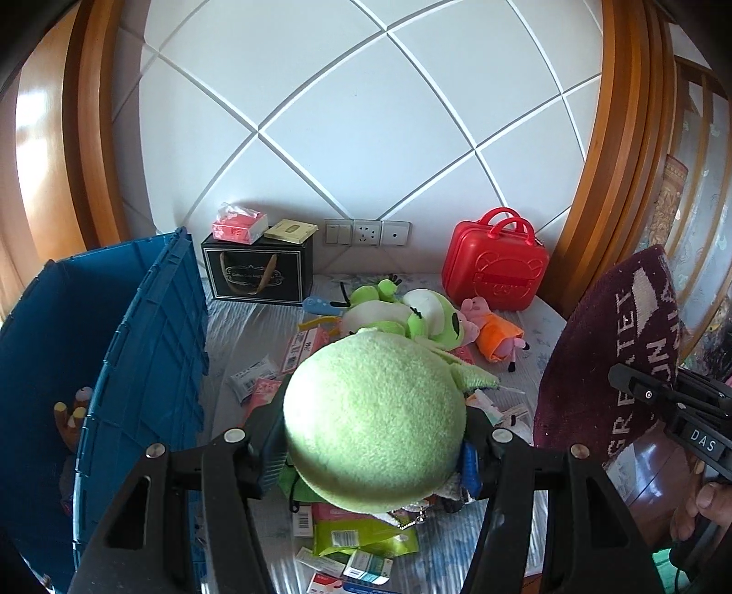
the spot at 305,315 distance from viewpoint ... 0.69 m
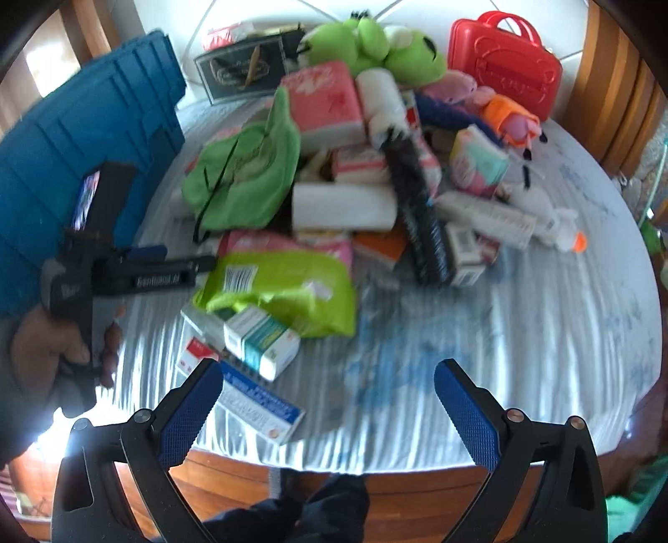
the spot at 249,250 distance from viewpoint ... 0.25 m
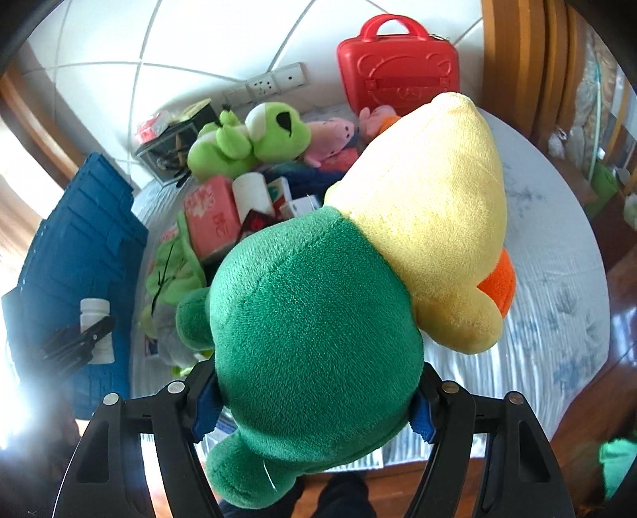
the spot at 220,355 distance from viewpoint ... 0.08 m
